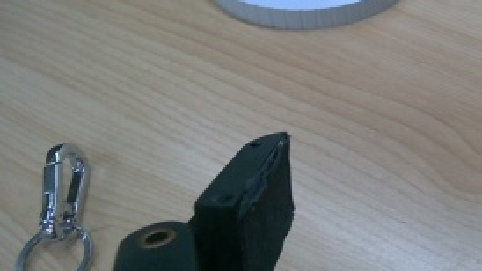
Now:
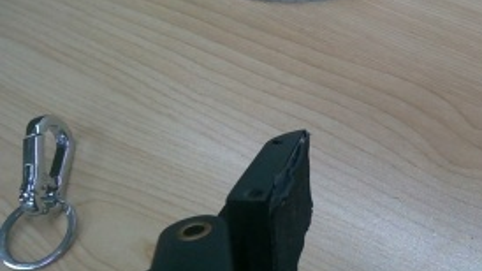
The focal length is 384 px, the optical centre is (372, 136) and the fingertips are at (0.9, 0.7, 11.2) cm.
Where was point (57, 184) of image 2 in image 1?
[74, 210]
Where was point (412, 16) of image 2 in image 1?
[415, 43]
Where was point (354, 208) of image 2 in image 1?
[363, 233]
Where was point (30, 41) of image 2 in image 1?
[47, 69]
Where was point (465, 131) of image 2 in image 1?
[469, 156]
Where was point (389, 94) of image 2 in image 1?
[395, 120]
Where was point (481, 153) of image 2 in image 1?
out of view
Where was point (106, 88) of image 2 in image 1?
[120, 115]
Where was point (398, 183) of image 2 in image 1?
[405, 208]
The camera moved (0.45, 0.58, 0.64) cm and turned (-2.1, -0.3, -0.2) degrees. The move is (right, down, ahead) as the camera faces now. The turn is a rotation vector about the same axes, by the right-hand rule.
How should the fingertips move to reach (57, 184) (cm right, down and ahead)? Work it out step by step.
Match in image 1: (74, 210)
Lens distortion: small
Without the rotation = (74, 210) rotated by (2.1, 0.3, 0.2) degrees = (79, 194)
Shift in x = 79 - 57 = 22 px
Pixels from centre = 79 - 372 = -293 px
Depth = (focal length × move right - pixels from centre × move ahead) / shift = (384 × 0.45 - (-293) × 0.64) / 22 = (172.8 - (-187.52)) / 22 = 360.32 / 22 = 16.4 cm
Right of the camera ≈ -13.6 cm
Down from the camera ≈ 2.0 cm
Offset = (right, down, depth) - fingertips = (-13.6, 2.0, 16.4) - (0.9, 0.7, 11.2) = (-14.5, 1.3, 5.2) cm
Would closing now pinch that exact spot? no
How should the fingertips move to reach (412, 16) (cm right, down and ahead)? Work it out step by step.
Match in image 1: (415, 43)
Lens distortion: small
Without the rotation = (415, 43) rotated by (2.1, 0.3, 0.2) degrees = (418, 28)
Shift in y = 28 - 16 = 12 px
Pixels from centre = 28 - 136 = -108 px
Depth = (focal length × move down - pixels from centre × move ahead) / shift = (384 × 0.58 - (-108) × 0.64) / 12 = (222.72 - (-69.12)) / 12 = 291.84 / 12 = 24.3 cm
Right of the camera = (x - centre x) × depth / focal length = (412 - 372) × 24.3 / 384 = 2.5 cm
Down from the camera = (y - centre y) × depth / focal length = (16 - 136) × 24.3 / 384 = -7.6 cm
Offset = (right, down, depth) - fingertips = (2.5, -7.6, 24.3) - (0.9, 0.7, 11.2) = (1.6, -8.3, 13.1) cm
Would closing now pinch that exact spot? no
